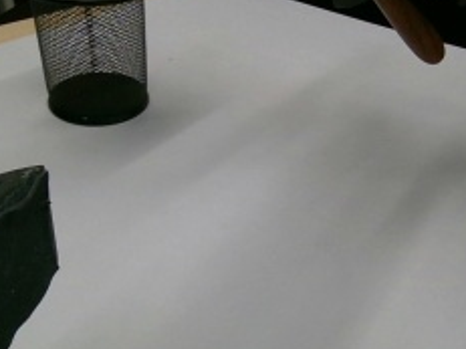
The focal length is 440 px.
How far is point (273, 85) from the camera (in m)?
0.432
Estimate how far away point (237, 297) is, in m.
0.235
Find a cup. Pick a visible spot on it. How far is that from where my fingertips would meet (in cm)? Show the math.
Where the fingertips would meet: at (275, 210), depth ~ 11.4 cm
Cup: at (87, 73), depth ~ 32.0 cm
Forward = object depth - fingertip depth = 32.0 - 11.4 = 20.6 cm
Right of the fingertips ~ -11.9 cm
Down from the fingertips ~ -8.6 cm
Straight-line distance = sqrt(forward**2 + right**2 + down**2) = sqrt(20.6**2 + (-11.9)**2 + (-8.6)**2) = 25.3 cm
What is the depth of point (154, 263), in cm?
24.7
